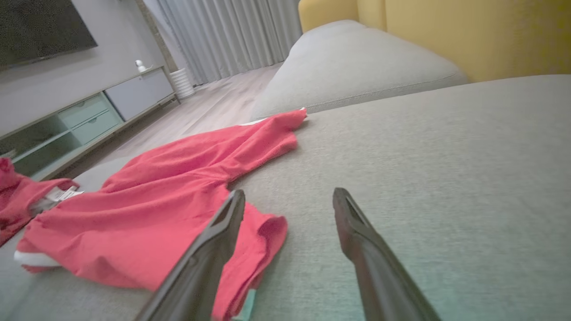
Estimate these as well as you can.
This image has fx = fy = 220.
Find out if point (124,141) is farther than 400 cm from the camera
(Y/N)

N

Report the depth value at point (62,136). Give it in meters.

roughly 1.670 m

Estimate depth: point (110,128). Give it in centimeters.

roughly 197.3 cm

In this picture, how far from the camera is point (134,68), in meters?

roughly 2.561 m

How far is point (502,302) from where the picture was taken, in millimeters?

roughly 110 mm

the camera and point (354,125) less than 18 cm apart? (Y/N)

N

